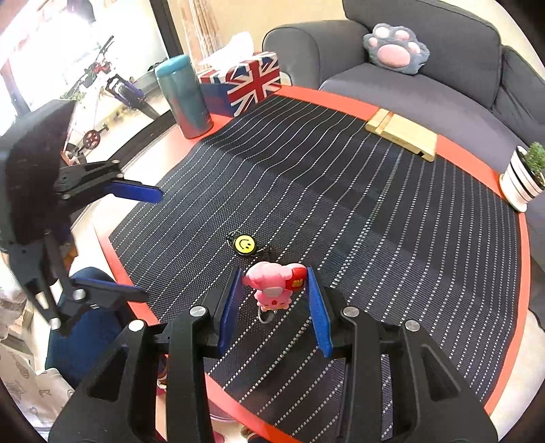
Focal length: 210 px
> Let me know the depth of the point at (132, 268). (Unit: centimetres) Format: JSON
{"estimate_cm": 22.6}
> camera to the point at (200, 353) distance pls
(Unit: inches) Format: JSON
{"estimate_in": 2.4}
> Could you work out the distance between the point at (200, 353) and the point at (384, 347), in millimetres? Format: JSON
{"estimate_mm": 69}
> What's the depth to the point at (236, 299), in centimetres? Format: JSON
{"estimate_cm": 9.9}
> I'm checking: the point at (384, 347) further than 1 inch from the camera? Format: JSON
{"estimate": true}
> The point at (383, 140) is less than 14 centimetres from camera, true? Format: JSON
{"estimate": false}
